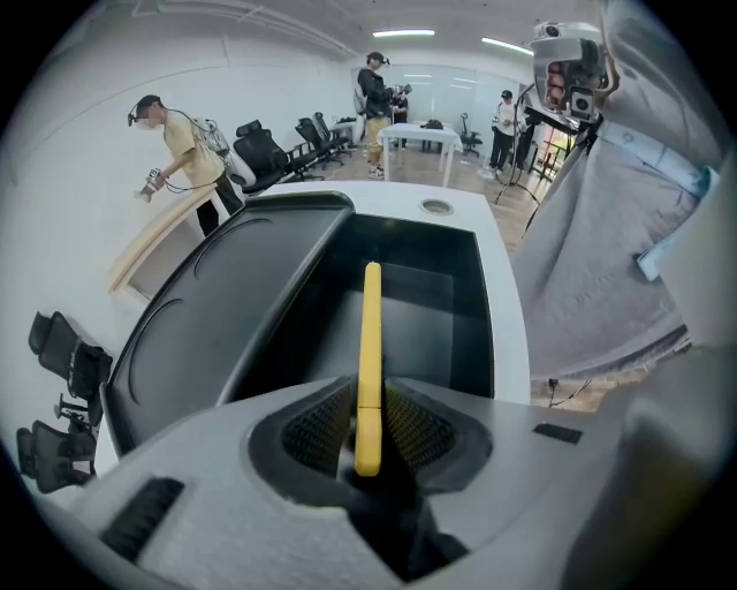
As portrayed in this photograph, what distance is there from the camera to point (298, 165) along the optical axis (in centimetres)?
206.7

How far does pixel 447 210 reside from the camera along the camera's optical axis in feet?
0.93

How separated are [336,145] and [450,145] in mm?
2551

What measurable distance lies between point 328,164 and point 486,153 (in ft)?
13.35

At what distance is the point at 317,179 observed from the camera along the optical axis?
240.2 centimetres

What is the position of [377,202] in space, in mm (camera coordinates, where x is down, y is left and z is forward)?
(-175, -15, 311)

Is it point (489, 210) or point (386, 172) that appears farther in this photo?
point (386, 172)

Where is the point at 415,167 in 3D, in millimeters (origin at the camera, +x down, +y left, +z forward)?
(-2137, -778, 2535)

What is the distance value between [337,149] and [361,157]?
0.72m

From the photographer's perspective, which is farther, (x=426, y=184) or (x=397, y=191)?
(x=426, y=184)

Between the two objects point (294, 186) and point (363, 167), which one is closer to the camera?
point (294, 186)

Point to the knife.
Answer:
(371, 335)

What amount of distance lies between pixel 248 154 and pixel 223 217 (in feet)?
4.15

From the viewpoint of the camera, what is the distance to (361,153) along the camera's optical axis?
132.22 inches

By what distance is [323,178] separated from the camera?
2.42m

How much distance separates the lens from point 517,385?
117 millimetres

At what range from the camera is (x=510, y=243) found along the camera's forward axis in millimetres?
1314

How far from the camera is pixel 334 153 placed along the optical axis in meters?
3.31
